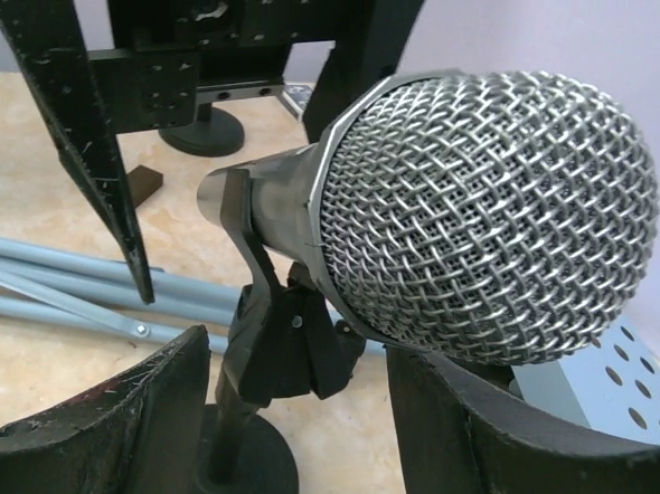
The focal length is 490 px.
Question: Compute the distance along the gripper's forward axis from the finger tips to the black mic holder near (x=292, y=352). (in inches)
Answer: ~0.2 inches

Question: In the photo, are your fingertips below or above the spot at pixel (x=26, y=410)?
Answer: above

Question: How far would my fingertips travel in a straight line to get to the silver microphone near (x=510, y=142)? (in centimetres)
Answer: ~9.5 centimetres

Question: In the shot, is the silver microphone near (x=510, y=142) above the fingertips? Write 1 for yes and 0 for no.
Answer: 1

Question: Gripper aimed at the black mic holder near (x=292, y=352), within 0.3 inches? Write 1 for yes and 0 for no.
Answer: 0

